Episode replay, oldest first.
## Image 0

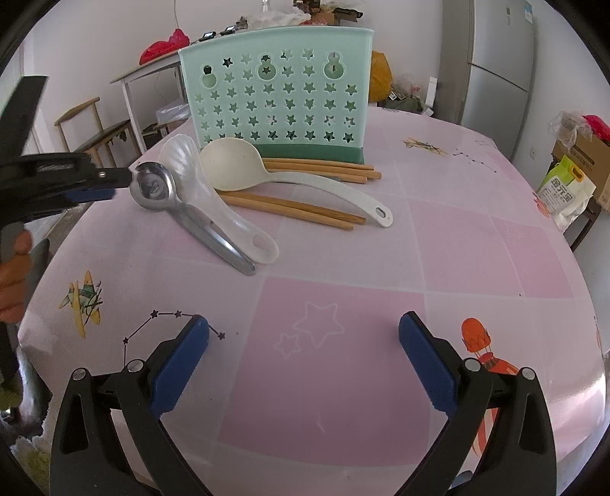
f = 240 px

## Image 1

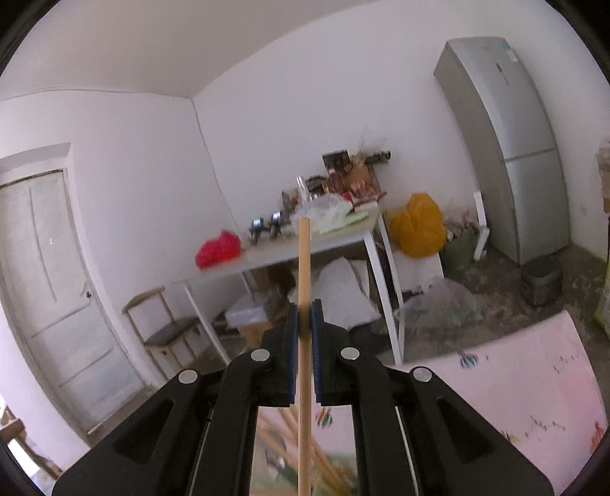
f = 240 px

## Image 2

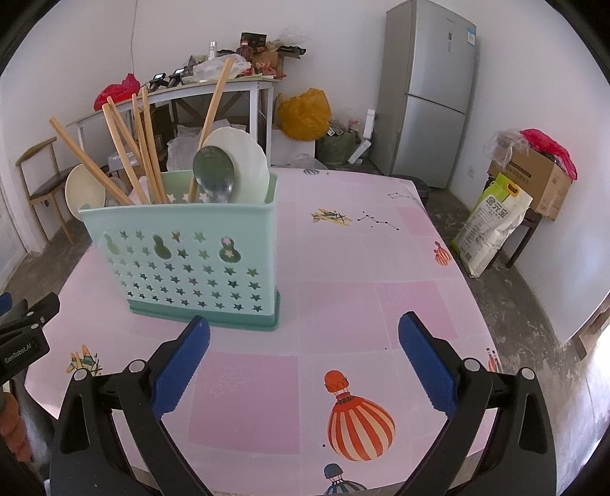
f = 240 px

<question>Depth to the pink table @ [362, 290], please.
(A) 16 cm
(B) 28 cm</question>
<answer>B</answer>
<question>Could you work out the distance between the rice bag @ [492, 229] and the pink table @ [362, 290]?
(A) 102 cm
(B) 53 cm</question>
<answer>A</answer>
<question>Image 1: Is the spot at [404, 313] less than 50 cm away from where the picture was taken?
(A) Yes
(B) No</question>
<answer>B</answer>
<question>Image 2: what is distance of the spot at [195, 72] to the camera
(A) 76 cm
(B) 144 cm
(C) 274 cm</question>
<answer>A</answer>
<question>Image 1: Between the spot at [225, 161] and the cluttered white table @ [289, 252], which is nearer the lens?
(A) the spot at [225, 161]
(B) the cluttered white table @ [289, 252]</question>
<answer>B</answer>
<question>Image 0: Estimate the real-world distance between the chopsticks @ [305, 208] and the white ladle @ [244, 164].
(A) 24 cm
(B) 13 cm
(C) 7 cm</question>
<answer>C</answer>
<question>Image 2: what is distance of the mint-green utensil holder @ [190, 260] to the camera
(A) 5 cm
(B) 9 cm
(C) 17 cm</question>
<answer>C</answer>
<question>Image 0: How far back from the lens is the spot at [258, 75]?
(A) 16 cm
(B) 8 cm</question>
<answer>A</answer>
